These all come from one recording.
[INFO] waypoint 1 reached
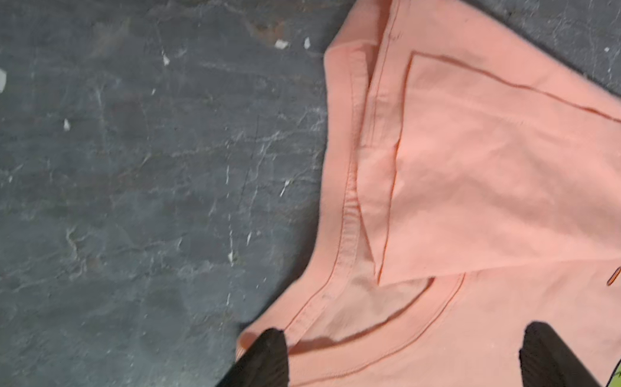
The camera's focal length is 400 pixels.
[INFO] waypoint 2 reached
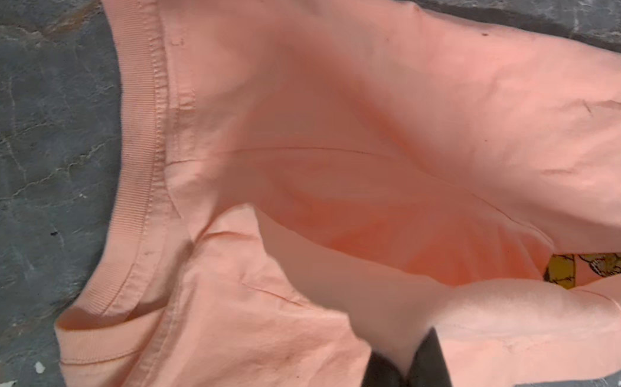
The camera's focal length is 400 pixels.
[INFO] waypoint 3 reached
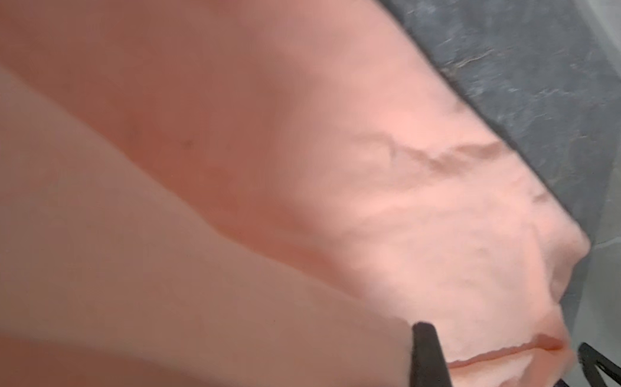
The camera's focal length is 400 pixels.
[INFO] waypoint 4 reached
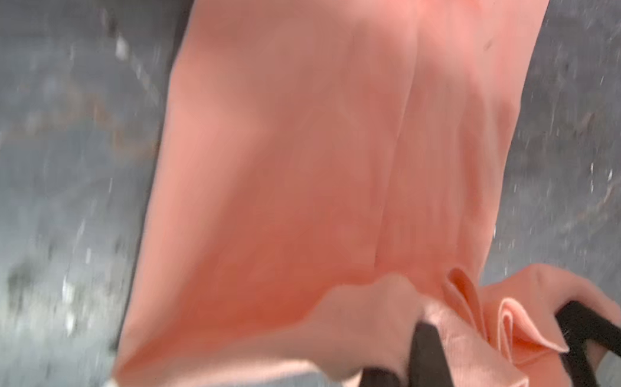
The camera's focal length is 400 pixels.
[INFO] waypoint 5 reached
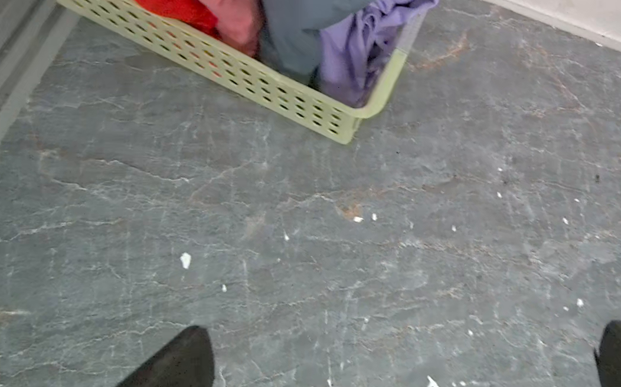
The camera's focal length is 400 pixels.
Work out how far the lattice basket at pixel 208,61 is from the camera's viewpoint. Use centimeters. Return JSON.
{"value_cm": 32.9}
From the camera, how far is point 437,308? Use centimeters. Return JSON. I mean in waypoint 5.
{"value_cm": 32.6}
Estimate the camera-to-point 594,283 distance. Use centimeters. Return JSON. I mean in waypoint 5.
{"value_cm": 33.5}
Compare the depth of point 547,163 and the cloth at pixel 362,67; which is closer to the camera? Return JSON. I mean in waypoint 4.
{"value": "cloth at pixel 362,67"}
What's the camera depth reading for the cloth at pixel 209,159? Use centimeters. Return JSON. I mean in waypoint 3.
{"value_cm": 14.1}
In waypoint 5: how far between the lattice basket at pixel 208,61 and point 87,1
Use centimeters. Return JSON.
{"value_cm": 10.7}
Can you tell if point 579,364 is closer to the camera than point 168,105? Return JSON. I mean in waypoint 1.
{"value": true}
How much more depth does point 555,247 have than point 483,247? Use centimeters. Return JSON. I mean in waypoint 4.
{"value_cm": 7.6}
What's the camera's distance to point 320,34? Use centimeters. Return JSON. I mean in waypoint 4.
{"value_cm": 18.9}
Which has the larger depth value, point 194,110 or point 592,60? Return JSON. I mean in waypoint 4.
{"value": "point 592,60"}
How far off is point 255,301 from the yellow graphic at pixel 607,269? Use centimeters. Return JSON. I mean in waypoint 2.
{"value_cm": 24.7}
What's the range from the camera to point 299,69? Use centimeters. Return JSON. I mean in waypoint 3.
{"value_cm": 15.0}
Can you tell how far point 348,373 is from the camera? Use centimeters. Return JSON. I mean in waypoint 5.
{"value_cm": 31.5}
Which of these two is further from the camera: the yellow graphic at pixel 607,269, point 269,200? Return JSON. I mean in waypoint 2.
{"value": "yellow graphic at pixel 607,269"}
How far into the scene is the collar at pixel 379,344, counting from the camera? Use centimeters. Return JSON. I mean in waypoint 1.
{"value_cm": 24.3}
